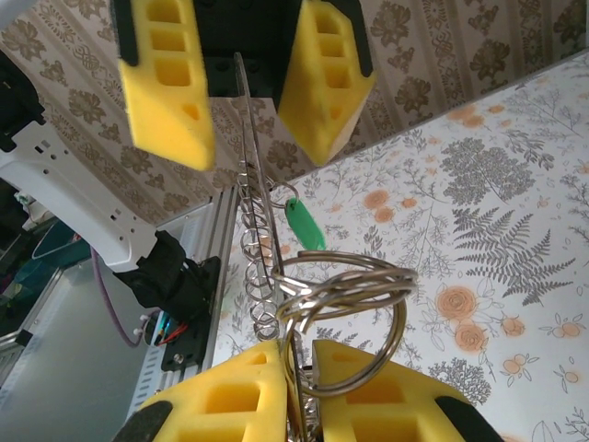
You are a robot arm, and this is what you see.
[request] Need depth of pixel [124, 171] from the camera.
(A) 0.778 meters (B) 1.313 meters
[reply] (A) 0.778 meters
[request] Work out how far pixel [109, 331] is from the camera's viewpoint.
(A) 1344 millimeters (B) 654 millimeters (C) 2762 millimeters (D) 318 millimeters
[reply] (B) 654 millimeters
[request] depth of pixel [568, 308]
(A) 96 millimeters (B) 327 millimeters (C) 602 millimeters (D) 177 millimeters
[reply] (B) 327 millimeters
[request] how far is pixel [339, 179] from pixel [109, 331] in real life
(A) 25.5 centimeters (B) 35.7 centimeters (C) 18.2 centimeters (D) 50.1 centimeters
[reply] (D) 50.1 centimeters
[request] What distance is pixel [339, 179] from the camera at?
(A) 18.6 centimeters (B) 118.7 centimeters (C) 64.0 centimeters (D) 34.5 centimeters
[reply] (C) 64.0 centimeters
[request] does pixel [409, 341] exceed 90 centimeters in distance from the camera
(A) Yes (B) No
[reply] (B) No
